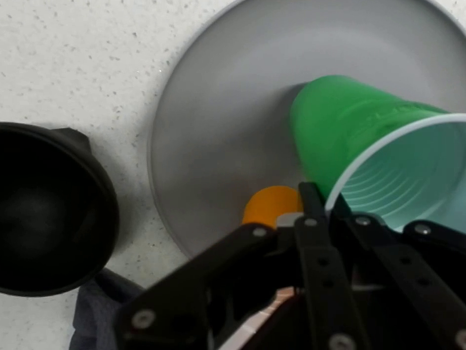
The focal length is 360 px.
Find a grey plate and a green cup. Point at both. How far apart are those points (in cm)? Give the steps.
Grey plate: at (285, 39), depth ~ 25.3 cm
Green cup: at (418, 162), depth ~ 20.4 cm
Difference across the image ~ 11.3 cm
Depth difference = 25.3 - 20.4 = 4.9 cm
Straight-line distance = sqrt(difference across the image**2 + depth difference**2) = sqrt(11.3**2 + 4.9**2) = 12.3 cm
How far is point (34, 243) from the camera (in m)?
0.278
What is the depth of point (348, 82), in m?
0.227
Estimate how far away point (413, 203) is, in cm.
20.1
